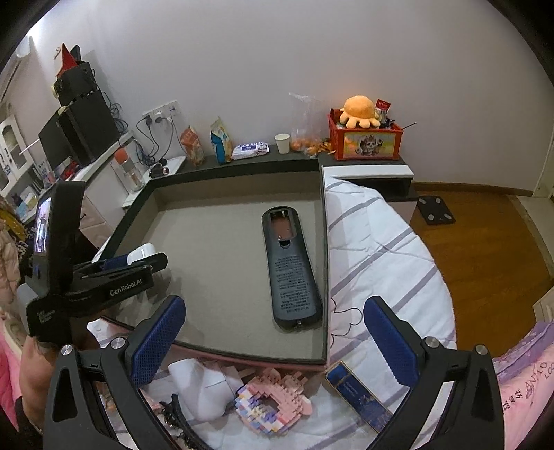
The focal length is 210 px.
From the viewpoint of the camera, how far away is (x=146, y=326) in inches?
2.90

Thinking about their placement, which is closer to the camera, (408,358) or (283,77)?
(408,358)

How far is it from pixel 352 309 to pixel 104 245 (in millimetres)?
432

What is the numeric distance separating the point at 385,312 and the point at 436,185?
1.643 m

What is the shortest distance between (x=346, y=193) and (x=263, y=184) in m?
0.120

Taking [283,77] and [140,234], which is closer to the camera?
[140,234]

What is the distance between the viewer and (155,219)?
0.325 m

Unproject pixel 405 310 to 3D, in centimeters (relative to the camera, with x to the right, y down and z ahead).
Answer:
(12.9, 7.2, 17.2)

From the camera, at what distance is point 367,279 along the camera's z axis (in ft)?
0.663

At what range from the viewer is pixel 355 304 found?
18.9 cm

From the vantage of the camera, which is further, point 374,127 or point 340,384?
point 374,127

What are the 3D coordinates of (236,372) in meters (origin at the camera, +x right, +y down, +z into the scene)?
(-0.030, 0.110, 0.147)

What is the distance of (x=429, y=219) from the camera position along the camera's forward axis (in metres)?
1.068

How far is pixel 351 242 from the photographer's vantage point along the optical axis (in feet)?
0.772

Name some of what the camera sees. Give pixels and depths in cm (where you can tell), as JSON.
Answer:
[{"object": "round table", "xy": [381, 249], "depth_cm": 22.0}, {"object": "blue rectangular case", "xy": [360, 395], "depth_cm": 12.4}, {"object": "black remote", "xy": [289, 273], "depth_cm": 20.9}, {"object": "black hair clip", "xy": [180, 420]}, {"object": "pink block model", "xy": [273, 403], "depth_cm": 13.5}]

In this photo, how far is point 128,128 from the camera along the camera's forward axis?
0.966 metres

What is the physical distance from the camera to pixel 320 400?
0.138m

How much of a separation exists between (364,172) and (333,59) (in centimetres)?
57.1
